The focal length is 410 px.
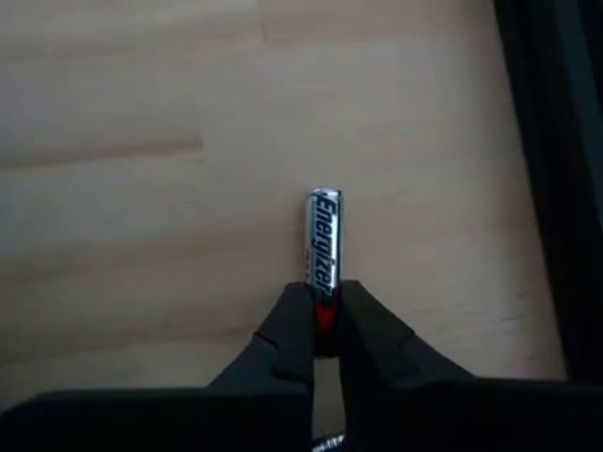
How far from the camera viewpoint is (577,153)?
0.111 m

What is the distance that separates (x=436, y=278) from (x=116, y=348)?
0.286 ft

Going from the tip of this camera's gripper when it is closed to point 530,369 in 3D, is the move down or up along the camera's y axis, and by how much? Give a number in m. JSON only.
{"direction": "down", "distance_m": 0.021}

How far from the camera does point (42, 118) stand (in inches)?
3.99

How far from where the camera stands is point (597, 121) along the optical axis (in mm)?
108

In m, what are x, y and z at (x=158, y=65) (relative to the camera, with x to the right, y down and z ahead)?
(-0.038, -0.043, 0.106)

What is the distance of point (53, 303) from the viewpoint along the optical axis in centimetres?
9.9

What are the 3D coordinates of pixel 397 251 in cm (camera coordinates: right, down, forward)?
(2.6, 0.7, 11.3)

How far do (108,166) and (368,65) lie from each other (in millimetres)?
76

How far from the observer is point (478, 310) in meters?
0.116

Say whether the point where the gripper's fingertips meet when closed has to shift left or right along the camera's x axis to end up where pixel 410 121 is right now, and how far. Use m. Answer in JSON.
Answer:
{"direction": "right", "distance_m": 0.026}

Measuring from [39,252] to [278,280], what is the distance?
0.062 meters

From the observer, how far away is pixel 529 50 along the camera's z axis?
0.384 ft

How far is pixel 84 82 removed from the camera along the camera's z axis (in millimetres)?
103

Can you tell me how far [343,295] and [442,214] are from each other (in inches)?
1.60

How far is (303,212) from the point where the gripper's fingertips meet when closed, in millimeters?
23

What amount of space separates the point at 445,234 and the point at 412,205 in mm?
12

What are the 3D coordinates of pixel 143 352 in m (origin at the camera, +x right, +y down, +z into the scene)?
(-0.041, 0.032, 0.102)

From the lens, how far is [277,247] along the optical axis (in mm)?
108

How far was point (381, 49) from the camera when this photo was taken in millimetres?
116

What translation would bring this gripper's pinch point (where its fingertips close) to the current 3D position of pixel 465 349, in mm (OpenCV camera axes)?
(41, 15, 5)

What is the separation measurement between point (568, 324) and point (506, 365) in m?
0.021
